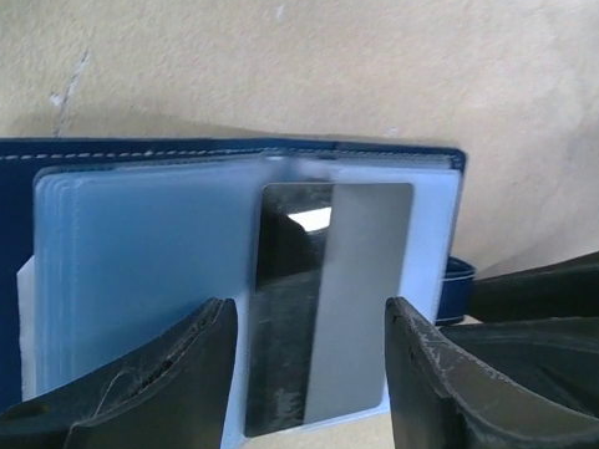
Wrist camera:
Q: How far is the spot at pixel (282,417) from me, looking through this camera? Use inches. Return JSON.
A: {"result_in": 6.9}
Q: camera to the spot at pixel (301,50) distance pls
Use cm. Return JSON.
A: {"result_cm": 15.8}
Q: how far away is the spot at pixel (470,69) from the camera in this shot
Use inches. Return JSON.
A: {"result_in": 7.5}
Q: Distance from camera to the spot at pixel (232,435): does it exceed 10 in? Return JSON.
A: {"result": false}
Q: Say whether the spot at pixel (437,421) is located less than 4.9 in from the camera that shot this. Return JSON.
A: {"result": true}
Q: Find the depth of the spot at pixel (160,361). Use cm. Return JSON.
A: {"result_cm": 9.7}
